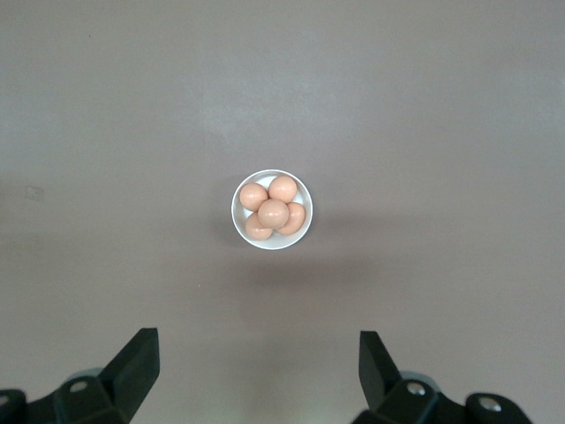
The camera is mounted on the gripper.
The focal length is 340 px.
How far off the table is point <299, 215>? Its height is 1.5 inches.
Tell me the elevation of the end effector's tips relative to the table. The tips are 15.4 inches up.
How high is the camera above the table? It's 21.3 inches up.
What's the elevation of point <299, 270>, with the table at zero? It's 0.0 inches up.
